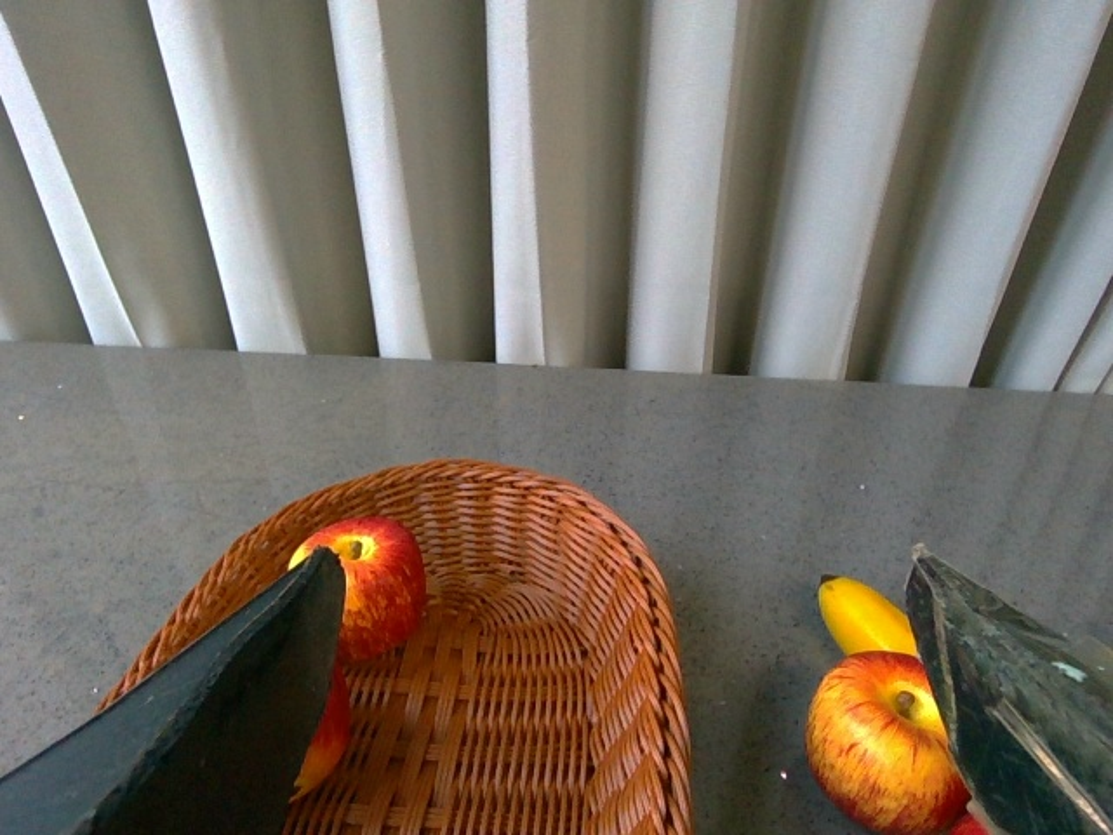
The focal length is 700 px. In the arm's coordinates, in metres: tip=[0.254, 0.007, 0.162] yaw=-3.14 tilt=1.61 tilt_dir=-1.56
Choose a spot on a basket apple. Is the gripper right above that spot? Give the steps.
Basket apple: at (369, 585)
Going straight down, the gripper lands: below the picture
Offset right in the picture: about -0.095 m
Offset up in the picture: about 0.182 m
Picture right, in the arm's axes = (cos(yaw), sin(yaw)) = (cos(-3.14), sin(-3.14)) = (-1.000, -0.002)
Picture up, in the arm's axes = (-sin(yaw), cos(yaw)) = (0.002, -1.000)
Move = offset right * picture right + offset up * picture up = -0.095 * (-1.000, -0.002) + 0.182 * (0.002, -1.000) = (0.095, -0.182) m
Target = tip + move = (0.254, 0.007) + (0.095, -0.182) = (0.349, -0.175) m
Distance to move = sqrt(0.095^2 + (-0.182)^2) = 0.205 m
Lined up (within 0.02 m)? 0.205 >= 0.02, so no
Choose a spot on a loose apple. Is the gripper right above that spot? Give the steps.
Loose apple: at (879, 740)
Going straight down, the gripper lands: below the picture
Offset right in the picture: about 0.129 m
Offset up in the picture: about 0.111 m
Picture right, in the arm's axes = (cos(yaw), sin(yaw)) = (cos(-3.14), sin(-3.14)) = (-1.000, -0.002)
Picture up, in the arm's axes = (-sin(yaw), cos(yaw)) = (0.002, -1.000)
Move = offset right * picture right + offset up * picture up = 0.129 * (-1.000, -0.002) + 0.111 * (0.002, -1.000) = (-0.129, -0.111) m
Target = tip + move = (0.254, 0.007) + (-0.129, -0.111) = (0.125, -0.104) m
Distance to move = sqrt((-0.129)^2 + (-0.111)^2) = 0.170 m
Lined up (within 0.02 m)? 0.170 >= 0.02, so no
